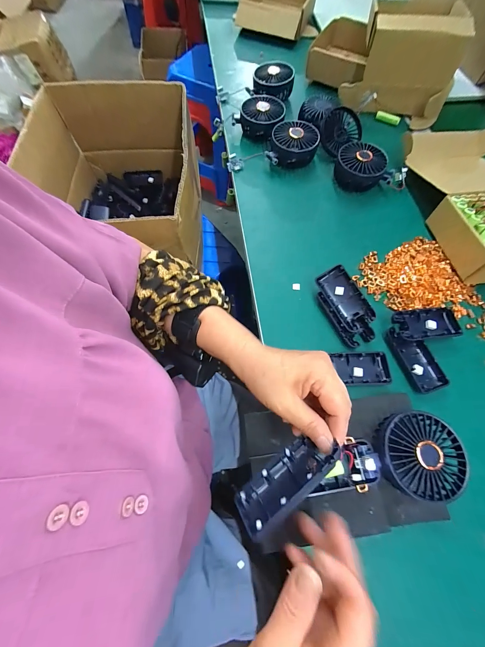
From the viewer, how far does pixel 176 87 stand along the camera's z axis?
1.627 feet

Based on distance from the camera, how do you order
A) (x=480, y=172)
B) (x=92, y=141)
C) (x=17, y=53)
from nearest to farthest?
(x=480, y=172) → (x=92, y=141) → (x=17, y=53)

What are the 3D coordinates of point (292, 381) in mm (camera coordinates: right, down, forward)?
(44, 51, 227)

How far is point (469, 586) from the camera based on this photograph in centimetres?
27.3

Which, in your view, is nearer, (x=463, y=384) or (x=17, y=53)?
(x=463, y=384)

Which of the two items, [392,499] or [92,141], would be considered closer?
[392,499]

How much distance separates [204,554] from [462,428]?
0.472 metres

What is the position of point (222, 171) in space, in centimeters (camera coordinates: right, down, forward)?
(-9.4, -73.1, 124.3)

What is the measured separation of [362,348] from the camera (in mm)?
361

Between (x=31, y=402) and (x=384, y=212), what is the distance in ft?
1.759

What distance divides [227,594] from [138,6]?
2889 mm

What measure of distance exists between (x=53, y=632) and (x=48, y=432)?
10.4cm

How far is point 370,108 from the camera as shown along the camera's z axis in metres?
0.552

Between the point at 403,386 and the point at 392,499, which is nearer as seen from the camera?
the point at 392,499

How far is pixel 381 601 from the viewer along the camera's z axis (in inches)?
10.65

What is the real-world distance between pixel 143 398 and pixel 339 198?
18.59 inches

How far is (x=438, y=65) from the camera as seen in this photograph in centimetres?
47.3

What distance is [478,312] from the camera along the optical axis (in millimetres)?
386

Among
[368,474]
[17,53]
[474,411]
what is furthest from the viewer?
[17,53]

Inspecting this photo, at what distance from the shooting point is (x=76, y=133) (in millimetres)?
576

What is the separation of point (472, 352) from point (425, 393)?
103 mm

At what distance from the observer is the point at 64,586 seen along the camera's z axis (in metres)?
0.149

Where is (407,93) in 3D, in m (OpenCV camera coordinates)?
(0.333, -0.464, 0.522)
